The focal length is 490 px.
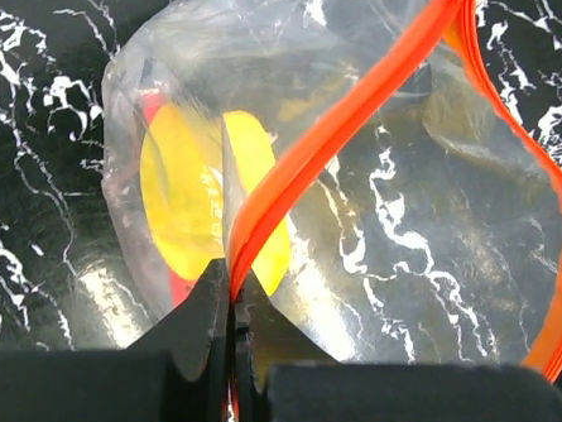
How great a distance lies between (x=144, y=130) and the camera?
0.334 meters

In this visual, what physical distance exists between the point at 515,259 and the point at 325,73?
205 mm

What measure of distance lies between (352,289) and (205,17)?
0.229 metres

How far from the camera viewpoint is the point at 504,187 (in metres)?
0.388

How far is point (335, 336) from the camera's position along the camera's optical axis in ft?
1.243

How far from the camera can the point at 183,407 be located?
0.148 ft

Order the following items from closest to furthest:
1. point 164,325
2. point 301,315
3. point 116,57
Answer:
point 164,325 → point 116,57 → point 301,315

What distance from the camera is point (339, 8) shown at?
14.63 inches

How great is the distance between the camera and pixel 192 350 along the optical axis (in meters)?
0.083

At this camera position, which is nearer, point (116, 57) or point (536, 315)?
point (116, 57)

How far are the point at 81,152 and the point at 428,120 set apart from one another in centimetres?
25.6

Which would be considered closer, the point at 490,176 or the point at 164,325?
the point at 164,325

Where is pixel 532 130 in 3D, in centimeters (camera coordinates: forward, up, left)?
(38.8, 6.1, -19.0)

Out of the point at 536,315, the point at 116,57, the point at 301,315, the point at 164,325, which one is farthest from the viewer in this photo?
the point at 536,315

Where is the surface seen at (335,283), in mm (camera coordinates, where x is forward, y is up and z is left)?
(376, -55, -40)

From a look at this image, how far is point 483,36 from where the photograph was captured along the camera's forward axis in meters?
0.377

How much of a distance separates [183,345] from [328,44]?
1.079 ft

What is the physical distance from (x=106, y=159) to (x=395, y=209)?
216mm

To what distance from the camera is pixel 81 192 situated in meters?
0.344

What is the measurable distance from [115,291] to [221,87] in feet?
0.551

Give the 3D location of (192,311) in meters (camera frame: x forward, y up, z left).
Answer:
(0.102, -0.021, 0.019)

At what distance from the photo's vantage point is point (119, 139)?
1.116 feet

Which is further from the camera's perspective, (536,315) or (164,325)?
(536,315)
